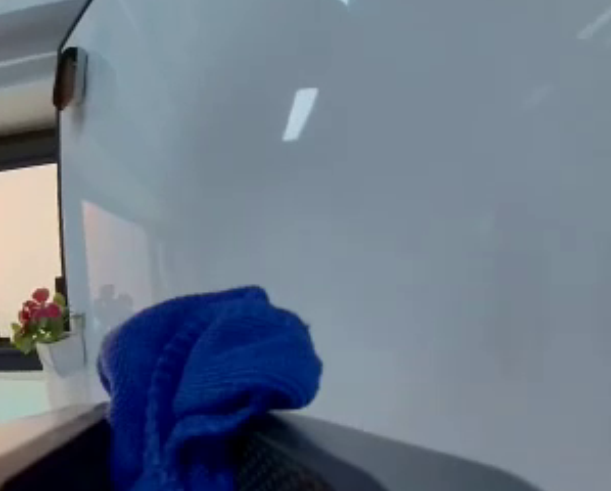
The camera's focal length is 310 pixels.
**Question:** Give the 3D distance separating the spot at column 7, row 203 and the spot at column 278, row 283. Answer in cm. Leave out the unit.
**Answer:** 120.9

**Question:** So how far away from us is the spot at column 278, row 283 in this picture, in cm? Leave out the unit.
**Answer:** 26.9

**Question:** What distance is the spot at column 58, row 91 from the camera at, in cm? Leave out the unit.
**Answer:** 41.7

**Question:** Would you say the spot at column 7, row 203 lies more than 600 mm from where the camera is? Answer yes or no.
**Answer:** yes

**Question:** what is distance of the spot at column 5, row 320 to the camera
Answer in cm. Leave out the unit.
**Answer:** 76.0

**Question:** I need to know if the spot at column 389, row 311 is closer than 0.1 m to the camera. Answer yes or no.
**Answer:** no

